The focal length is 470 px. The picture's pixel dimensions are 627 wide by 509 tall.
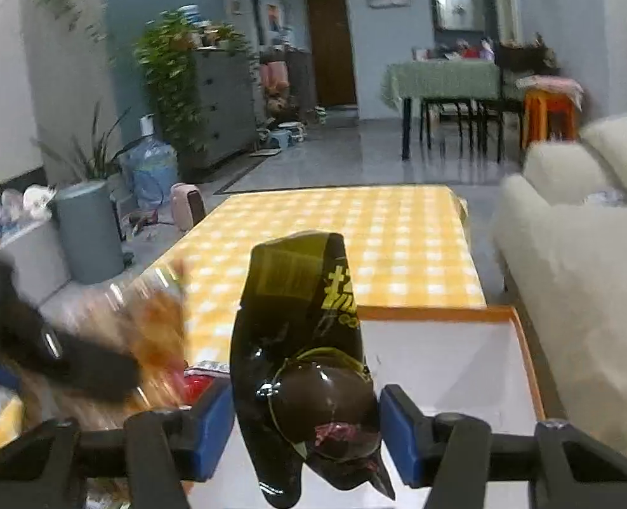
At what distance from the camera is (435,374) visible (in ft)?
1.354

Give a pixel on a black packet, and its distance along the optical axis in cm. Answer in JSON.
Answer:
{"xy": [304, 360], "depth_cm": 12.4}

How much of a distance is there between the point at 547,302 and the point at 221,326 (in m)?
0.564

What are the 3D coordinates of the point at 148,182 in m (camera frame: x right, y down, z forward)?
(-1.008, -0.445, 2.774)

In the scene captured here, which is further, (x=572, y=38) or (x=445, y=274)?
(x=572, y=38)

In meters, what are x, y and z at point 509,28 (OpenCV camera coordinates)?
(1.994, -2.324, 4.184)

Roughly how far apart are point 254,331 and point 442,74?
3388 millimetres

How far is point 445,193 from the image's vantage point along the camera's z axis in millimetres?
1114

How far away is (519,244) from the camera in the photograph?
1.018m

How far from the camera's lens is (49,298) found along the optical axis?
178.5 centimetres

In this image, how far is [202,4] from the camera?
3671 millimetres

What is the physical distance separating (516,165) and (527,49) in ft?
2.777

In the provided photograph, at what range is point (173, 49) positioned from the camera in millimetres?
2926

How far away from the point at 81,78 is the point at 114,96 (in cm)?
32.3

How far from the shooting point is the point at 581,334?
0.616 metres

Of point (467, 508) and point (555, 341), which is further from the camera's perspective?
point (555, 341)

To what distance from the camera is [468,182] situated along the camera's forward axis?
2858 mm

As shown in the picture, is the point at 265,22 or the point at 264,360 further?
the point at 265,22
